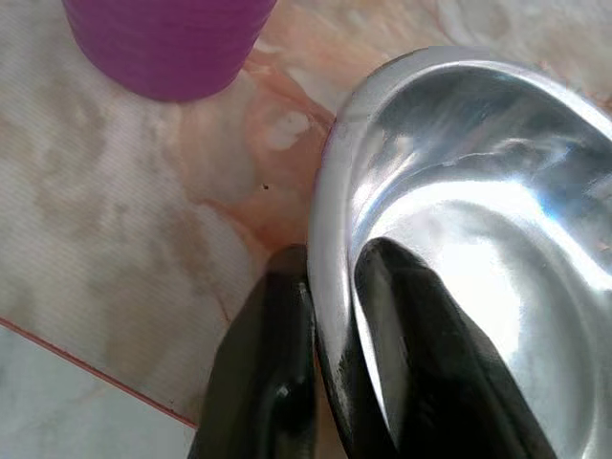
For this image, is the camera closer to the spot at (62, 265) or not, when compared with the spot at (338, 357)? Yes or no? no
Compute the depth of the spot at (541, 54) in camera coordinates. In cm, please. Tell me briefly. Maybe 27.3 centimeters.
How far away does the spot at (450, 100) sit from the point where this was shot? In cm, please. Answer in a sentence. Its depth is about 11.8 centimeters.
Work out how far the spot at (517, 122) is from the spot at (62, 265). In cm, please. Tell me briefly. Estimated: 15.1 centimeters.
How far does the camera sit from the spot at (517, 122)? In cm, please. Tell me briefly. Roughly 13.5 centimeters from the viewpoint.
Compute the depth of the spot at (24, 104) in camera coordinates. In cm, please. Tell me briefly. 11.7 centimeters from the camera.
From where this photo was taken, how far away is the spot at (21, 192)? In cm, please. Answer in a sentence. The spot at (21, 192) sits about 10.7 centimeters away.
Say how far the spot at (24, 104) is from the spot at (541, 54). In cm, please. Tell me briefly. Somewhere around 30.8 centimeters.
